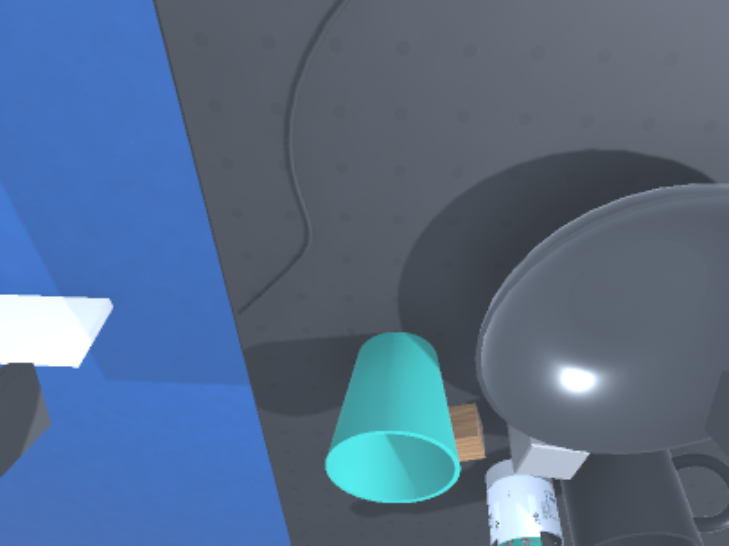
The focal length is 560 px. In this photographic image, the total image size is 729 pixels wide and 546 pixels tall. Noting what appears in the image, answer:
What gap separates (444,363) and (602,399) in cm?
10.4

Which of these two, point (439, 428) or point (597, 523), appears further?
point (597, 523)

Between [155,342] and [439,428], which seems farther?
[155,342]

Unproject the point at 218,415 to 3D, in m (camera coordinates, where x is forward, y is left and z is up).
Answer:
(1.964, 0.509, -0.505)

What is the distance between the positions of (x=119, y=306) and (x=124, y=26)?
2.575 ft

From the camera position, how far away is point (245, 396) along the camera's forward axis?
188.3 cm

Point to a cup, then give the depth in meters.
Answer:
(394, 405), 0.295 meters

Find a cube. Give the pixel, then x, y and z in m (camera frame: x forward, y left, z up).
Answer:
(467, 431), at (0.373, -0.071, -0.110)

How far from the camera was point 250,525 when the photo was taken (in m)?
2.481

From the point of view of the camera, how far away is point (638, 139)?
26.0 centimetres

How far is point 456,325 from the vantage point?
34.3 cm

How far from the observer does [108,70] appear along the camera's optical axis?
123.4 centimetres

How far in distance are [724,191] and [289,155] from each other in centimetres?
18.9

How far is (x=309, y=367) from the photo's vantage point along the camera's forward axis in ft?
1.240

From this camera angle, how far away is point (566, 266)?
0.302 metres

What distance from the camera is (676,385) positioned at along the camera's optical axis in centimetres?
33.5

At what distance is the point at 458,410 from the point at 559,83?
230mm

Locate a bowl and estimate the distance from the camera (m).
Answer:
(668, 315), 0.319 m

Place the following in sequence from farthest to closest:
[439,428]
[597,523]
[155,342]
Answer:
1. [155,342]
2. [597,523]
3. [439,428]

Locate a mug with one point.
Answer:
(641, 509)

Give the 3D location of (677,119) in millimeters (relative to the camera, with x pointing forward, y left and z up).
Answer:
(253, -142, 69)
